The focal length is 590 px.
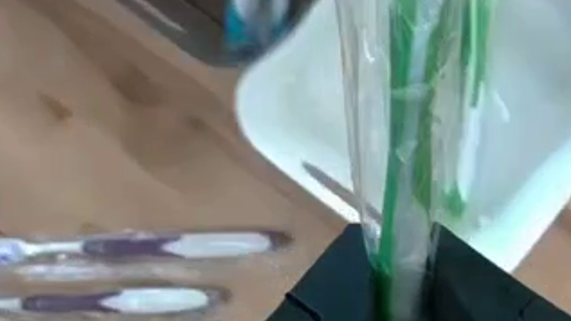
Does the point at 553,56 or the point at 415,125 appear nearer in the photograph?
the point at 415,125

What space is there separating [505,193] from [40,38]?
0.27 m

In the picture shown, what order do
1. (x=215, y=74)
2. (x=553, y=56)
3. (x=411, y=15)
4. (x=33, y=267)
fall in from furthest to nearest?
(x=33, y=267) → (x=215, y=74) → (x=553, y=56) → (x=411, y=15)

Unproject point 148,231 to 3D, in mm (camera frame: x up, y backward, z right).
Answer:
(-41, -349, -77)

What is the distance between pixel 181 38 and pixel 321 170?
12.7cm

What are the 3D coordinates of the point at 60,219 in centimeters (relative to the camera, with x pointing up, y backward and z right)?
(-3.4, -35.8, -13.0)

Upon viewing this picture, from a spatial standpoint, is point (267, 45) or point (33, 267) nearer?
point (267, 45)

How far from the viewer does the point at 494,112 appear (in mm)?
301

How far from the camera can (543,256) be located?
0.31 metres

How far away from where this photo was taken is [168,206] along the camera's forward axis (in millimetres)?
345

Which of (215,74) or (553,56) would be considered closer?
(553,56)

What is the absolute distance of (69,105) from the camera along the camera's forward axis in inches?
13.77

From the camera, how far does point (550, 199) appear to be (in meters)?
0.25

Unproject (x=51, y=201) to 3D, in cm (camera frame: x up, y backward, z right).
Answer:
(-2.3, -35.8, -13.5)

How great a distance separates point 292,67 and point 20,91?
0.591 ft

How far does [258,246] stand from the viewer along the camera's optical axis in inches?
13.20

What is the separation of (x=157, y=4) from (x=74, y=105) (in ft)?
0.25

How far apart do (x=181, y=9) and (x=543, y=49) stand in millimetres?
197

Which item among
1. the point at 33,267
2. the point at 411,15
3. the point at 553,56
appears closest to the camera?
the point at 411,15

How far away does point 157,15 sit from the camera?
334 millimetres

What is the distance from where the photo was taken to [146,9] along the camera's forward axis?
335 mm

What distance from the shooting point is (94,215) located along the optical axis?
354mm

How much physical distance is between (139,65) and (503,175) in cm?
21.0
